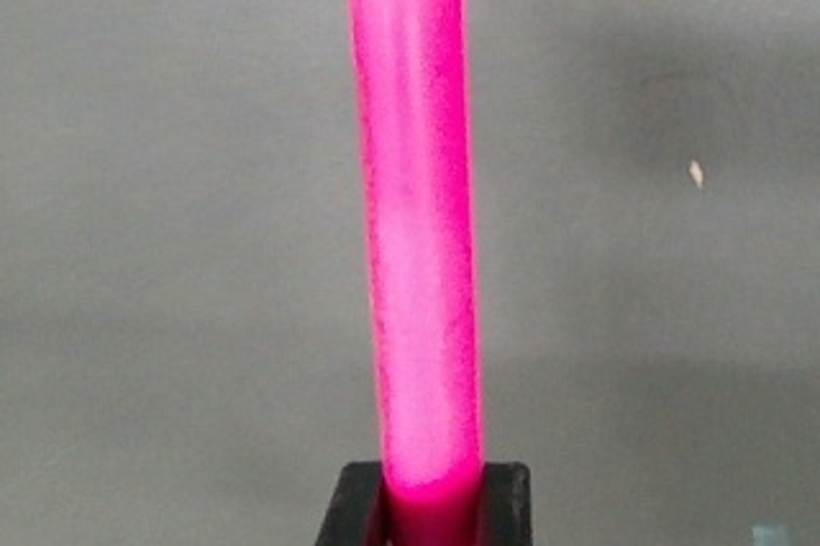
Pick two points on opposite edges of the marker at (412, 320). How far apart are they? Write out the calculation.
Physical size: about 1.4 cm
Endpoints: (374, 322), (474, 317)
Apparent size = sqrt((474 - 374)^2 + (322 - 317)^2) = 100 px
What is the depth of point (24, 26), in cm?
22.1
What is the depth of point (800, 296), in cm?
22.6
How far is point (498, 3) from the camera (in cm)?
21.2
